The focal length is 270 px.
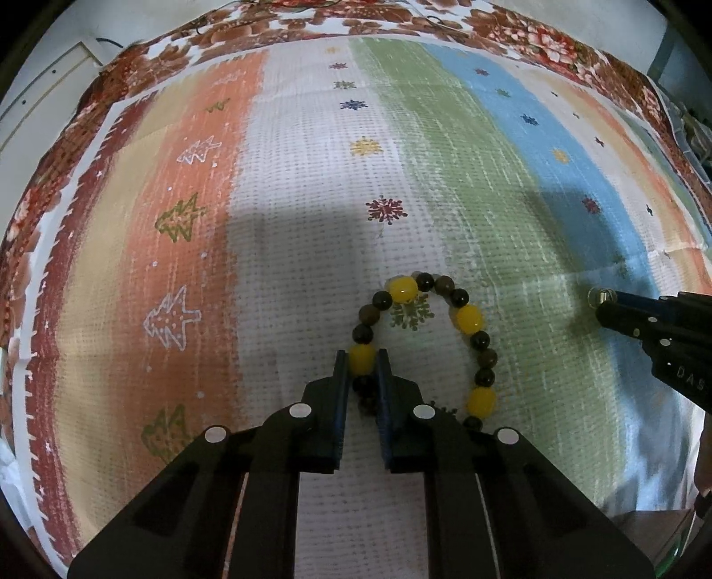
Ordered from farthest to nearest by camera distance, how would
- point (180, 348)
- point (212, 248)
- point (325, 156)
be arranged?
point (325, 156)
point (212, 248)
point (180, 348)

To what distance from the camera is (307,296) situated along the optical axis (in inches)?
5.19

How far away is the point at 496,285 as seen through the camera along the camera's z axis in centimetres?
13.7

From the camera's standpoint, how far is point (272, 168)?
16.3 cm

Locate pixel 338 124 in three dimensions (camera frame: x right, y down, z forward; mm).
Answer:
(-17, -132, 183)

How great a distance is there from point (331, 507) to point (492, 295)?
132mm

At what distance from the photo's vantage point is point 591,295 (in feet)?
0.45

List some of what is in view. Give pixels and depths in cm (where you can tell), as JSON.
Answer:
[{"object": "striped cloth", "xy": [311, 222], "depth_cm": 14.8}, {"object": "beaded bracelet", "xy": [471, 319]}, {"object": "floral bedspread", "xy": [534, 35]}]

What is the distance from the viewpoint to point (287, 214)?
15.0cm

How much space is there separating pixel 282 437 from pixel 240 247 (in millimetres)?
112

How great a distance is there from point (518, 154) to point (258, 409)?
259 millimetres

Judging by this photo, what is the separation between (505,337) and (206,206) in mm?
194

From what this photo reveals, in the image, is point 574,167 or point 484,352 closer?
point 484,352

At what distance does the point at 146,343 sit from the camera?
11.9 centimetres

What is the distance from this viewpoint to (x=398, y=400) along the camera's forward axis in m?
0.08

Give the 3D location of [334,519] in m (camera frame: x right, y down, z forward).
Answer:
(-0.012, 0.100, 0.091)

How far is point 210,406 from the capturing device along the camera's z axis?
0.11 meters

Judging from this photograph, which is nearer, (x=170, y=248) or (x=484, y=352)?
(x=484, y=352)
